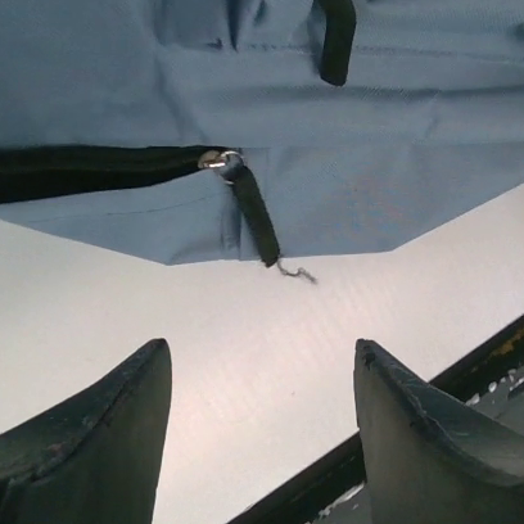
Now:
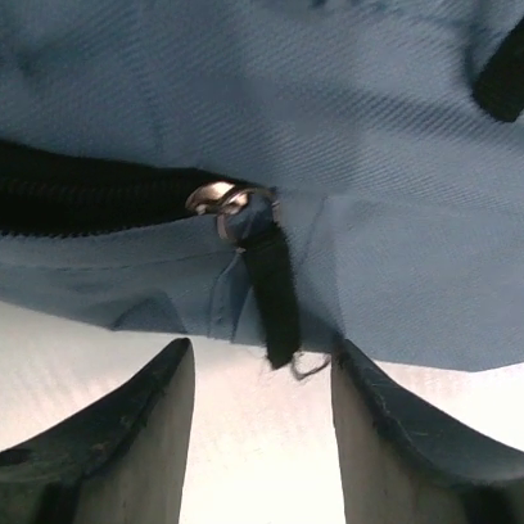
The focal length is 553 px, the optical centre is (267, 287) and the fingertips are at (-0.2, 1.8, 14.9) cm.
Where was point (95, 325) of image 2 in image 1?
[158, 262]
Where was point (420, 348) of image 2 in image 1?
[355, 240]
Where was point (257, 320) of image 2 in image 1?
[251, 240]
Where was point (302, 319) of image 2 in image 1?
[278, 234]
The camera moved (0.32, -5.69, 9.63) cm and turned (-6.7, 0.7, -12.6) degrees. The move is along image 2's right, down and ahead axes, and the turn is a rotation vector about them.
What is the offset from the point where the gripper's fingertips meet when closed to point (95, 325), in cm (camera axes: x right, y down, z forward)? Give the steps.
Same point in image 1: (158, 262)
Lens distortion: small
Corrected for the turn = (158, 262) rotated by (6.7, -0.7, 12.6) degrees = (165, 172)
Disparity in y = 172 - 325 = -153 px
Pixels from centre = 172 - 287 = -115 px
Depth = (focal length × move down - pixels from centre × move ahead) / disparity = (553 × (-5.69) - (-115) × 9.63) / (-153) = (-3146.57 - (-1107.45)) / (-153) = -2039.12 / (-153) = 13.3 cm
Right of the camera = (x - centre x) × depth / focal length = (95 - 267) × 13.3 / 553 = -4.1 cm
Down from the camera = (y - centre y) × depth / focal length = (325 - 287) × 13.3 / 553 = 0.9 cm
From the fingertips = (right, down, depth) - fingertips = (-4.1, 0.9, 13.3) - (-0.2, 1.8, 14.9) = (-3.9, -0.9, -1.6) cm
Would the fingertips close on that exact spot? no
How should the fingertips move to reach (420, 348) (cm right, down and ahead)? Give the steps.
Same point in image 1: (355, 240)
Lens distortion: small
Corrected for the turn = (355, 240) rotated by (6.7, -0.7, 12.6) degrees = (365, 195)
Disparity in y = 195 - 348 = -153 px
Pixels from centre = 195 - 287 = -92 px
Depth = (focal length × move down - pixels from centre × move ahead) / disparity = (553 × (-5.69) - (-92) × 9.63) / (-153) = (-3146.57 - (-885.96)) / (-153) = -2260.61 / (-153) = 14.8 cm
Right of the camera = (x - centre x) × depth / focal length = (420 - 267) × 14.8 / 553 = 4.1 cm
Down from the camera = (y - centre y) × depth / focal length = (348 - 287) × 14.8 / 553 = 1.6 cm
From the fingertips = (right, down, depth) - fingertips = (4.1, 1.6, 14.8) - (-0.2, 1.8, 14.9) = (4.3, -0.2, -0.1) cm
Would the fingertips close on that exact spot? maybe
